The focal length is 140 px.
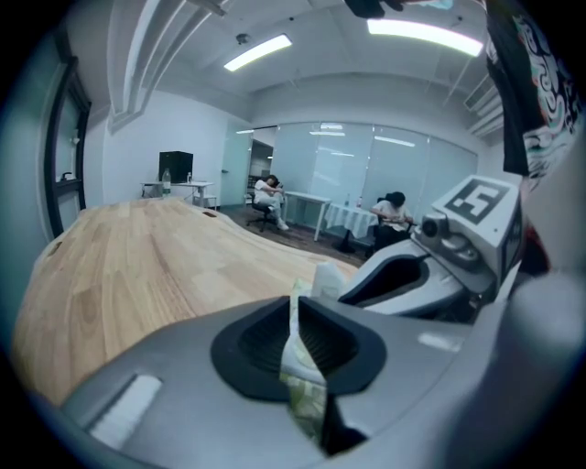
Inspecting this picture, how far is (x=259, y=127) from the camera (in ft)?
10.956

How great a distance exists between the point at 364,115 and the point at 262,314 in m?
3.480

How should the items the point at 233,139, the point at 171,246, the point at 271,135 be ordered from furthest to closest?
the point at 271,135
the point at 233,139
the point at 171,246

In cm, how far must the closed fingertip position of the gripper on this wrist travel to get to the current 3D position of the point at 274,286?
17.0

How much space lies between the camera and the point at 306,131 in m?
2.816

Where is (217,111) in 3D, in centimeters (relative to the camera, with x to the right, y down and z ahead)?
(-184.7, -282.1, 243.1)

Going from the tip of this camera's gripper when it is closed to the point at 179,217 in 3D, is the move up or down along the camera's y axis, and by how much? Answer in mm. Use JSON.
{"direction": "up", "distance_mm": 107}

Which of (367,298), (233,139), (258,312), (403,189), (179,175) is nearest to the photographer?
(258,312)

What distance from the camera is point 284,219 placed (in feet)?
9.137

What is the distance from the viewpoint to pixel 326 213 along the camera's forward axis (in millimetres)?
2319

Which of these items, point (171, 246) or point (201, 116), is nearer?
point (171, 246)

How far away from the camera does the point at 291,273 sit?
31.1cm

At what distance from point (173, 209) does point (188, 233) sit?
15.52 inches

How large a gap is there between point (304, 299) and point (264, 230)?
8.465ft

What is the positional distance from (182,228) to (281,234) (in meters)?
2.184

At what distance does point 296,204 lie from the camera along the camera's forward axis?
3162 mm

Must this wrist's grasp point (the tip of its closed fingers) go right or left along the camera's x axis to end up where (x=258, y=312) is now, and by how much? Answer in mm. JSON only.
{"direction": "left", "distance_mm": 30}

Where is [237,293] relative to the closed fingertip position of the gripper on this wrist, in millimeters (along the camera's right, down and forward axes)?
(-111, 62, 115)

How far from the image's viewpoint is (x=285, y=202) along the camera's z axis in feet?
8.757

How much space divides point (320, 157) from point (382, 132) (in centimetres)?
138.8

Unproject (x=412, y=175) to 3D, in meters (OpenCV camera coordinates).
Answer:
(2.184, -1.005, 2.015)

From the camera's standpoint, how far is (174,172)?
161.4cm

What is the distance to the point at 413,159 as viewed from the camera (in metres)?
1.947

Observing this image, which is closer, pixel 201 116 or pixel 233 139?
pixel 201 116

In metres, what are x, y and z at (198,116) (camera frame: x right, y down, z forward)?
(-2.101, -2.451, 2.127)

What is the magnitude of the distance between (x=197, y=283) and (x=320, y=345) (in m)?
0.252

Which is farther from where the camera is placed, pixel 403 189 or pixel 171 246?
pixel 403 189
